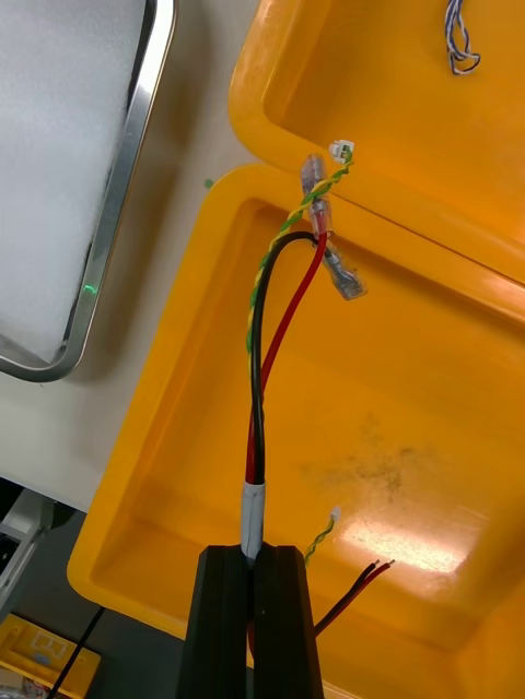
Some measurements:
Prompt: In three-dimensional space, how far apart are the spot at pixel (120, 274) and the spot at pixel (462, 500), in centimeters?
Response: roughly 28.9 cm

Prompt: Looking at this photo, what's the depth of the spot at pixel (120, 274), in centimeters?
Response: The depth is 28.4 cm.

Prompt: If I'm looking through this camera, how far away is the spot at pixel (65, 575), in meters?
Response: I'd say 1.457 m.

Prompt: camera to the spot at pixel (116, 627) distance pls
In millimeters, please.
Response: Somewhere near 1510 mm.

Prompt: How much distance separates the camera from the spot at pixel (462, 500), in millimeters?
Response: That's 311 mm.

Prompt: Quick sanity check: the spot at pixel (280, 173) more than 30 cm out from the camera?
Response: No

